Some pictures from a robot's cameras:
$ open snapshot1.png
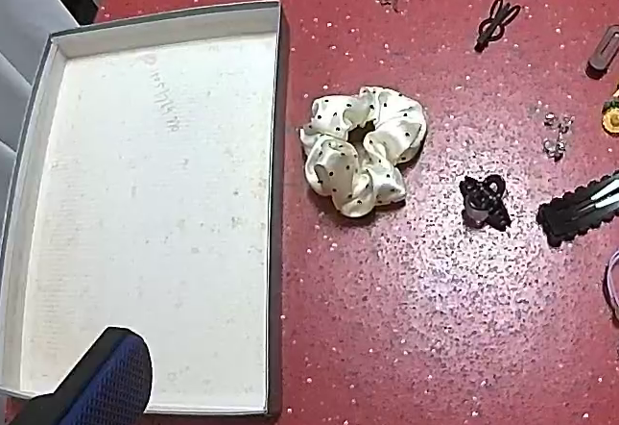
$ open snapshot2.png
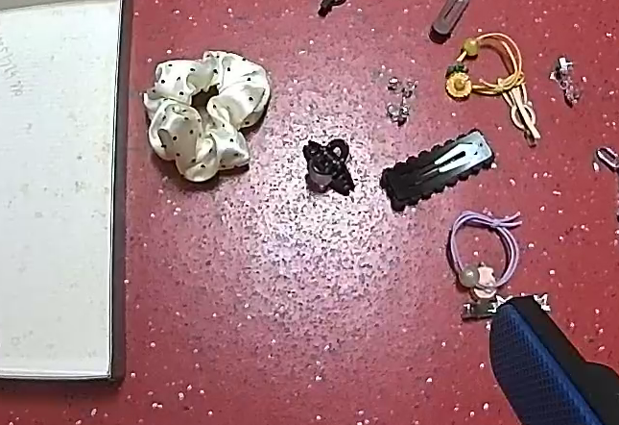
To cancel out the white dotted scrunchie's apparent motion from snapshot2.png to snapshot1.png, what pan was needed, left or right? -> right
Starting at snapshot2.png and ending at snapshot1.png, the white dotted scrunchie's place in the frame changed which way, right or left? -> right
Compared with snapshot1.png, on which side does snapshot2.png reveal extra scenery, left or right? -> right
